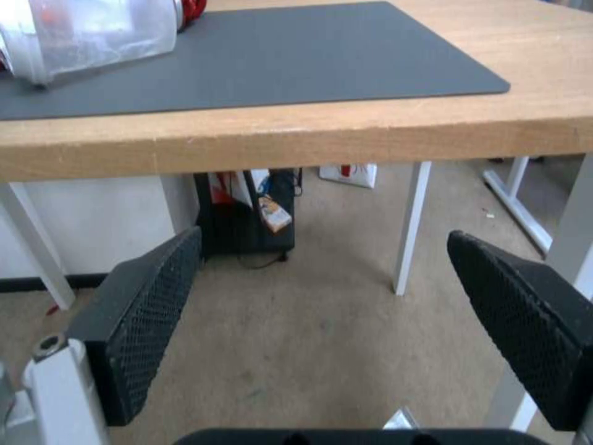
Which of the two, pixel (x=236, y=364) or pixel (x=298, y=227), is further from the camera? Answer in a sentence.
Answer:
Pixel (x=298, y=227) is farther.
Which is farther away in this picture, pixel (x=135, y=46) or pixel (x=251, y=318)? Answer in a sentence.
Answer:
Pixel (x=251, y=318) is further.
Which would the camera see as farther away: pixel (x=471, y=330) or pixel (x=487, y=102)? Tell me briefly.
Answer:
Pixel (x=471, y=330), by depth.
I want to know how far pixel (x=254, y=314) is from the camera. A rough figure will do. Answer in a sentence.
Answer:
I'd say 104 centimeters.
